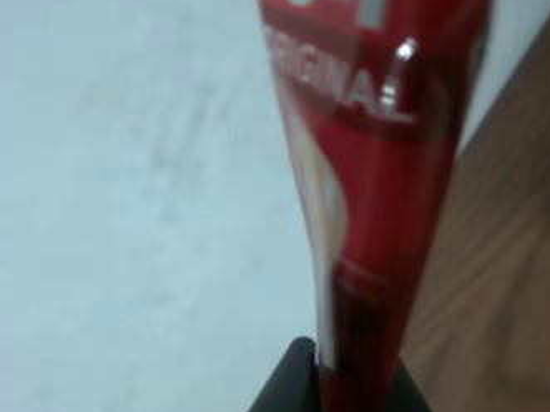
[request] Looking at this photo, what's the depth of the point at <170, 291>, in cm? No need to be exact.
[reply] ~32 cm
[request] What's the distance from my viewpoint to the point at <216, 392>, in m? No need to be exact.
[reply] ~0.42 m
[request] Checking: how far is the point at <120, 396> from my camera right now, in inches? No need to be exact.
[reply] ~15 in
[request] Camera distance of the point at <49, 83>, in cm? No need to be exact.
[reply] ~21 cm
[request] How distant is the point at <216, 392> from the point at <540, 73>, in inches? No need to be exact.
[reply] ~13 in
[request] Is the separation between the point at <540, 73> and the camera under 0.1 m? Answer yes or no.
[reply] No
